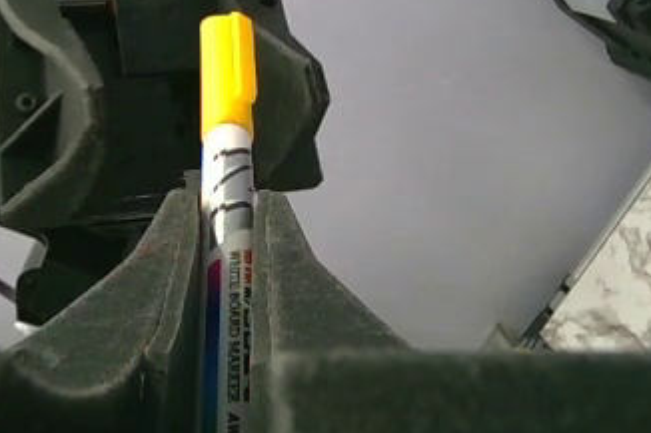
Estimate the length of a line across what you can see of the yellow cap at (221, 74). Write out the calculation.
Physical size ≈ 1.2 cm
Endpoints: (200, 74), (254, 74)
Size in pixels = 254 - 200 = 54 px
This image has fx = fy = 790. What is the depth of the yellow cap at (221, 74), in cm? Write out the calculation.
Distance from the camera = focal length · physical size / size in pixels = 790 · 1.2 / 54 = 17.6 cm
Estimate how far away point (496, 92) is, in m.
0.778
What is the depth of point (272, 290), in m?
0.094
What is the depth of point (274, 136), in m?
0.234
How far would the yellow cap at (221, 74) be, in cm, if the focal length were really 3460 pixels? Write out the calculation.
Distance from the camera = focal length · physical size / size in pixels = 3460 · 1.2 / 54 = 76.9 cm
